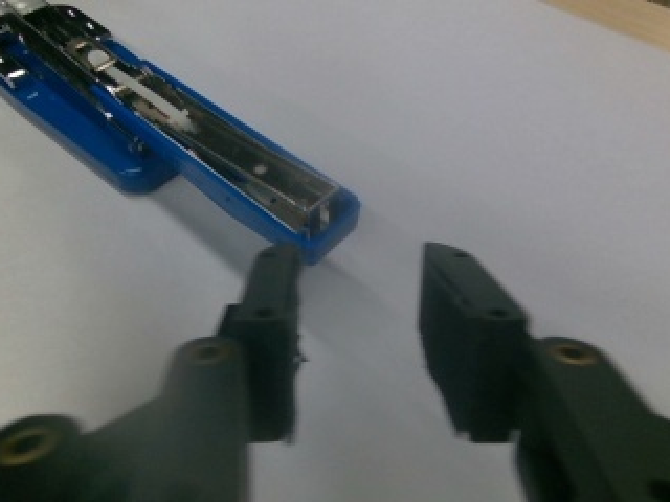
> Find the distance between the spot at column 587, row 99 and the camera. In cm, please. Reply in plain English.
Looking through the camera, the spot at column 587, row 99 is about 22.9cm away.
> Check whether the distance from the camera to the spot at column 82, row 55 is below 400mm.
Yes.
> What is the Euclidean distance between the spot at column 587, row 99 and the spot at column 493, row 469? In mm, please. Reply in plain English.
Straight-line distance, the spot at column 587, row 99 to the spot at column 493, row 469: 188mm.
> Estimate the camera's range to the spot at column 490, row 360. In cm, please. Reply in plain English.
Looking through the camera, the spot at column 490, row 360 is about 7.3cm away.
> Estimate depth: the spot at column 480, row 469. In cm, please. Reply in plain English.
The camera sees the spot at column 480, row 469 at a depth of 12.9cm.
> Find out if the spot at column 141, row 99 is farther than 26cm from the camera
No.
